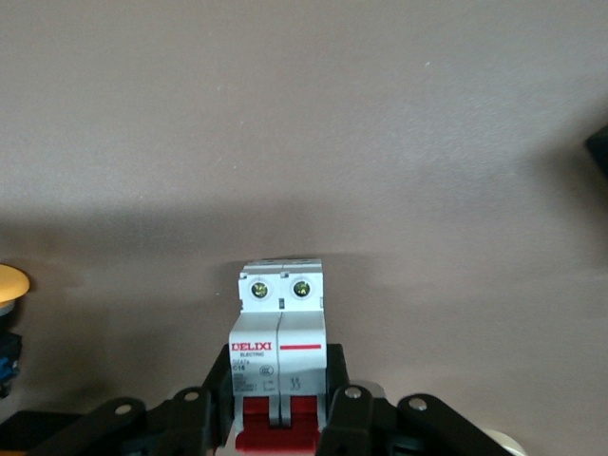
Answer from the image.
The direct distance between the circuit breaker @ (x=279, y=347) and pixel (x=114, y=290) works out to 4.7 inches.
The distance between the lens and pixel (x=29, y=380) is 8.4 inches.
The image puts the circuit breaker @ (x=279, y=347) at a depth of 5.5 inches.
The image puts pixel (x=85, y=91) at a depth of 7.6 inches.
